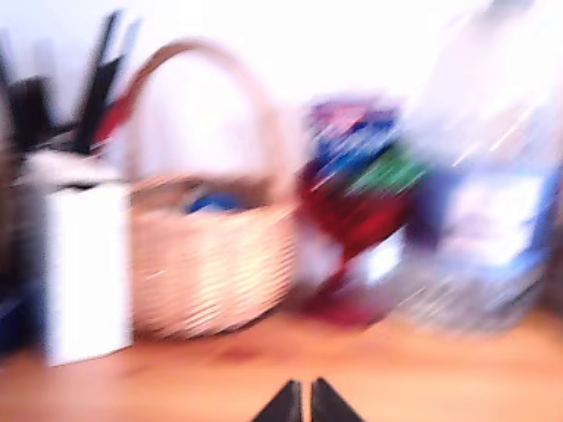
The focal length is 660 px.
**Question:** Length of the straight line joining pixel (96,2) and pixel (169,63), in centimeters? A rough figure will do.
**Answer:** Approximately 9 centimeters

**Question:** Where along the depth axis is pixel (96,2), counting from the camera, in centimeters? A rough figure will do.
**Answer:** Approximately 70 centimeters

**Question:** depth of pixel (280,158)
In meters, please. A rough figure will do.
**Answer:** Approximately 0.69 meters

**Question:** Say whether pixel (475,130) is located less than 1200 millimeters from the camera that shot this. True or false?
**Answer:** True

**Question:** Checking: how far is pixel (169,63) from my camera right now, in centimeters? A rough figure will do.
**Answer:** Approximately 72 centimeters

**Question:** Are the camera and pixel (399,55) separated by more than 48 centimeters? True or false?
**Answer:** True

